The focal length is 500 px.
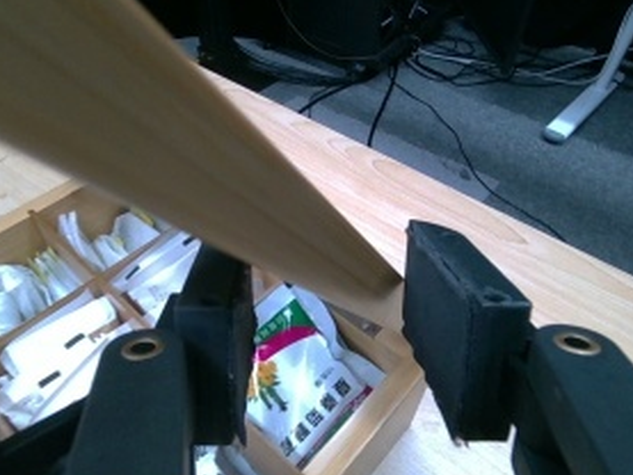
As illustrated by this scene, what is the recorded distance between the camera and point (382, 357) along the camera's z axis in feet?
0.762

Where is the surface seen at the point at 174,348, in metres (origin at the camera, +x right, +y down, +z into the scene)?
(-0.019, 0.015, 0.067)

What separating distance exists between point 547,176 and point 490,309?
151.3 cm

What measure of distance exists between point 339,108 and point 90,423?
1654 mm

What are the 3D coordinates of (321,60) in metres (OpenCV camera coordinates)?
(0.014, -0.609, 1.694)

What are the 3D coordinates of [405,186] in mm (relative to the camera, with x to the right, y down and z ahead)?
(72, -42, 411)

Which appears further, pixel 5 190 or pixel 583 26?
pixel 583 26

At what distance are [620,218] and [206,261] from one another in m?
1.489

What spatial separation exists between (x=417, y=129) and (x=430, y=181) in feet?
3.990

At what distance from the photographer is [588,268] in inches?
14.11

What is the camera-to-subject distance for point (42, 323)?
228mm

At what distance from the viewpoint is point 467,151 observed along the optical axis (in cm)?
150.4

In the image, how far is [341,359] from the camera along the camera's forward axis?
23.3cm

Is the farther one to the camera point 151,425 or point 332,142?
point 332,142

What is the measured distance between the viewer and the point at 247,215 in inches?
2.55

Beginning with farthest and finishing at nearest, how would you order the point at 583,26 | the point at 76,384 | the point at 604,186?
the point at 583,26
the point at 604,186
the point at 76,384

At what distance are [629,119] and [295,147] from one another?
1.601 meters

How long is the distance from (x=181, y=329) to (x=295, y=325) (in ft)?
0.568

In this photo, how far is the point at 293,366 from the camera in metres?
0.235

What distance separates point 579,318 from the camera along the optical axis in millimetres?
329

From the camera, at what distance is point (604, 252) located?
1.250m

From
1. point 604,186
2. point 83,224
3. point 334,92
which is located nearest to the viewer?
point 83,224

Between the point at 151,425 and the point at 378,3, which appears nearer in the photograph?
the point at 151,425
